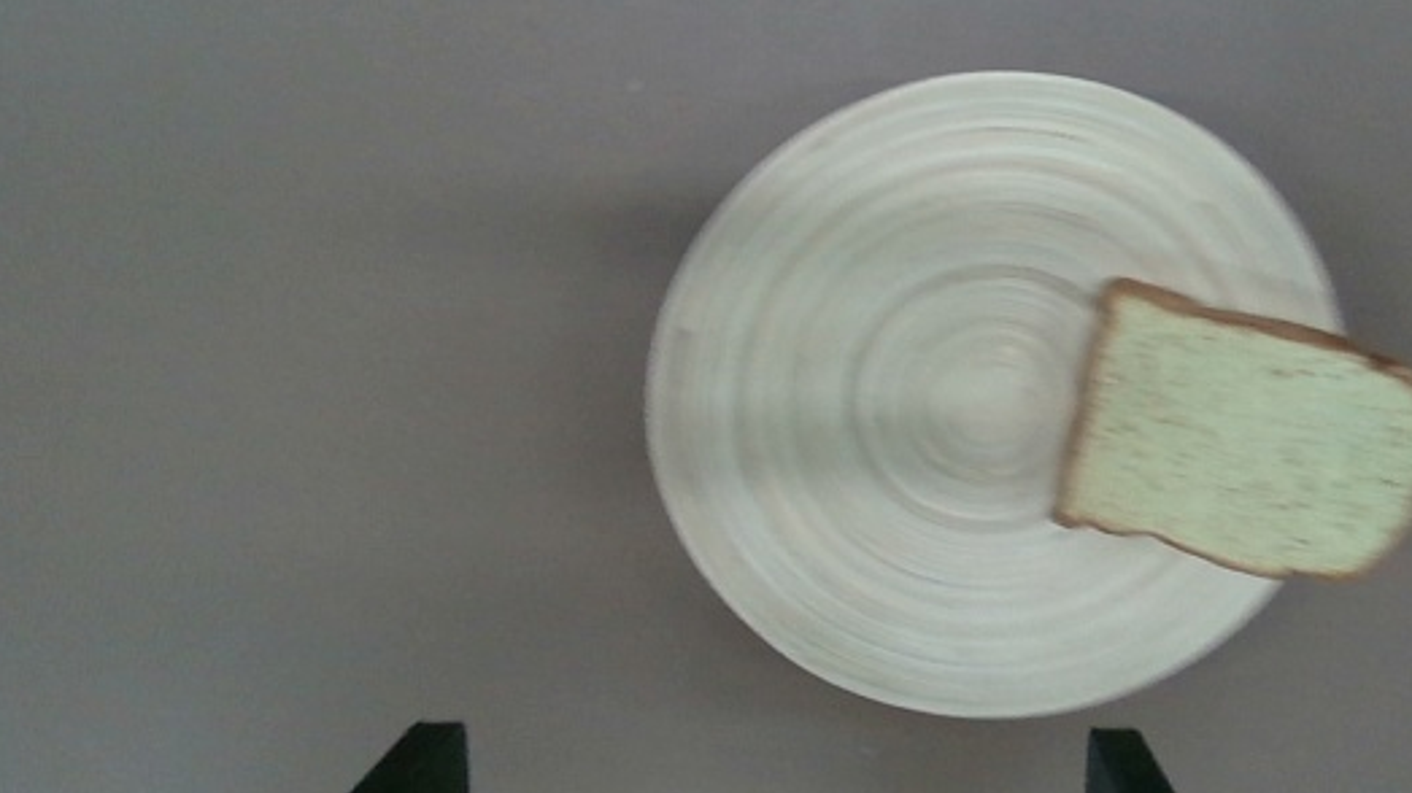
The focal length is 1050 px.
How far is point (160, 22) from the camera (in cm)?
44.6
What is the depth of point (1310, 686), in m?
0.530
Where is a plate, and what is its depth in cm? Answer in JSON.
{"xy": [867, 368], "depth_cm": 47.1}
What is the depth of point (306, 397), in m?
0.499
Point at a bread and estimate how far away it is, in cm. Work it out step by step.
Position in the image: (1251, 441)
Endpoints: (1222, 562), (1284, 321)
Apparent span = √((1284 - 1222)² + (562 - 321)²) = 249 px
Actual span ≈ 10.8 cm
Distance = focal length × actual span / apparent span = 1050 × 10.8 / 249 = 45.5 cm
